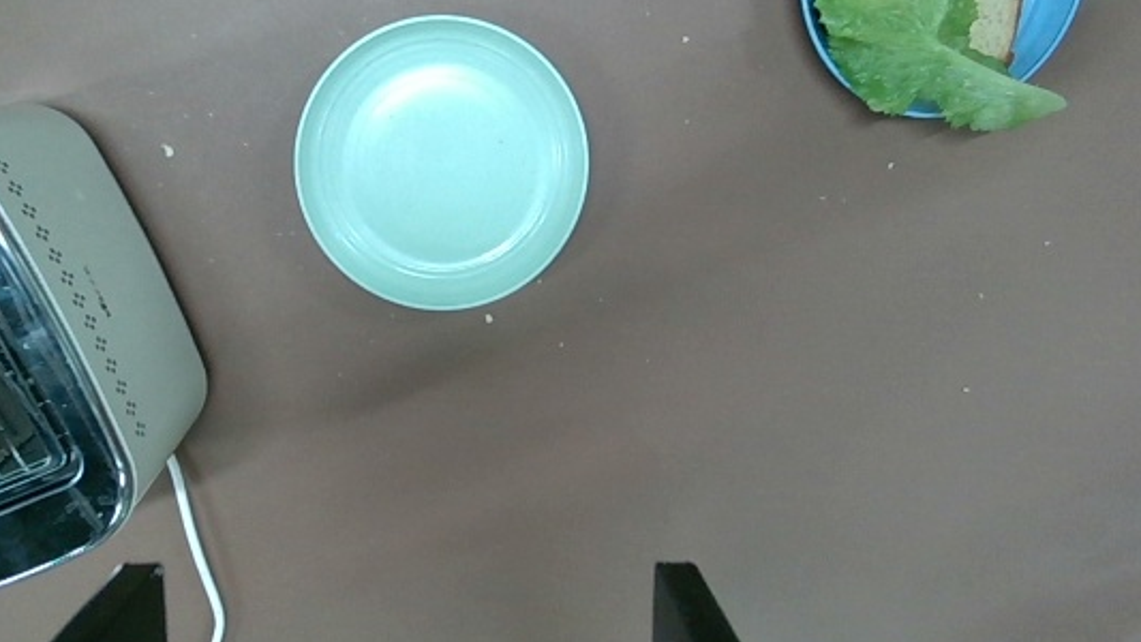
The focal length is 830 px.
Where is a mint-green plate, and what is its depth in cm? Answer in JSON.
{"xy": [442, 138], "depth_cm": 57.4}
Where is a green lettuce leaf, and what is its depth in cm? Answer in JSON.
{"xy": [898, 1], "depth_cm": 53.1}
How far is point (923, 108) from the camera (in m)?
0.580
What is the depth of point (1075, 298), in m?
0.630
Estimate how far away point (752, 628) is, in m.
0.676
